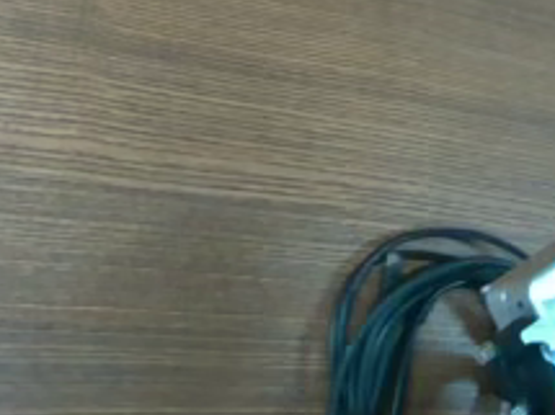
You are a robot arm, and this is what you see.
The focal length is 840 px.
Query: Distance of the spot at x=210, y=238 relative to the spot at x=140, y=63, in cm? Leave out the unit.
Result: 7.5
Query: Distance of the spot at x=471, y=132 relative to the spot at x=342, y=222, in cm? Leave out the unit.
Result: 8.2
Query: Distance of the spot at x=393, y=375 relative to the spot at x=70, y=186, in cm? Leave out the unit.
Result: 14.6
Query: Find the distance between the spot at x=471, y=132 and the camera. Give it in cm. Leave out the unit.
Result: 38.6
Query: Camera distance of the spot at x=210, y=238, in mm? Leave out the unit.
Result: 332
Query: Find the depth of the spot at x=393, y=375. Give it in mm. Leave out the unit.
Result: 343
